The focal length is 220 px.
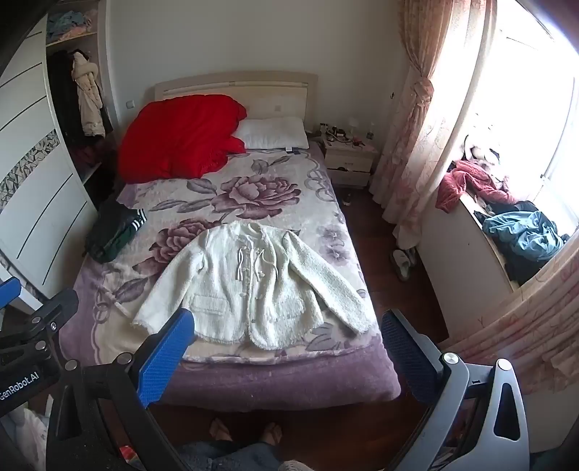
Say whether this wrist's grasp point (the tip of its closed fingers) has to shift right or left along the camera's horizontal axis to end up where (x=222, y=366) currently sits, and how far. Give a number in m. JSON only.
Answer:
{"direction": "left", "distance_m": 0.224}

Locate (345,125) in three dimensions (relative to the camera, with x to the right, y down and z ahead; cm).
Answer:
(55.6, -118.4, 188.3)

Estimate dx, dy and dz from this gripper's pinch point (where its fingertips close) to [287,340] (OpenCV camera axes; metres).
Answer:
(-0.004, 0.292, 0.604)

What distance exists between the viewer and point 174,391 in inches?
23.22

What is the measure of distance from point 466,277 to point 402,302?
0.48m

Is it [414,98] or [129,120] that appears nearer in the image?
[414,98]

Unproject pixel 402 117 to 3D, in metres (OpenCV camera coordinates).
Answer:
(0.887, -1.008, 1.340)

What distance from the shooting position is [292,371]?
67.5 centimetres

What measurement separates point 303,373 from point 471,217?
1219mm

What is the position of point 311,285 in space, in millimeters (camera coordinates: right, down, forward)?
(94, 152, 868)

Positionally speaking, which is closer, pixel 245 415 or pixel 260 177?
pixel 245 415

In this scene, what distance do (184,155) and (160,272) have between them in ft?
2.57

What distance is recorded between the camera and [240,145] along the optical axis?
1.44 m

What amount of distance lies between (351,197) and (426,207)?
781mm

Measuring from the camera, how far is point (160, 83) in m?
1.29

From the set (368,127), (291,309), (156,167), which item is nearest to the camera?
(291,309)

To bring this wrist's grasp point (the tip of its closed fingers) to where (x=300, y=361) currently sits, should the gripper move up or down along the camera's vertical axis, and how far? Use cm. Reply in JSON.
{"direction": "down", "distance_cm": 35.9}

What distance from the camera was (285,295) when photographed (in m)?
0.84

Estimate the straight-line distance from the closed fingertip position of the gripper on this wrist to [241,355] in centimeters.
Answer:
66.5

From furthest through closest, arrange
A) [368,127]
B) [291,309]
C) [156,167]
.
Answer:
1. [368,127]
2. [156,167]
3. [291,309]

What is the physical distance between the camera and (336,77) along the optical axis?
4.886 ft

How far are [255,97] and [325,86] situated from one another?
2.032 ft

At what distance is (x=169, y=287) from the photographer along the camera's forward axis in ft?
2.55

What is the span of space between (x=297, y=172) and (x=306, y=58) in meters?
1.08

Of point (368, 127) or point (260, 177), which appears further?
point (368, 127)

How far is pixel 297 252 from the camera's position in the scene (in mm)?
971

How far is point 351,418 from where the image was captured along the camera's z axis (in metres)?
0.88
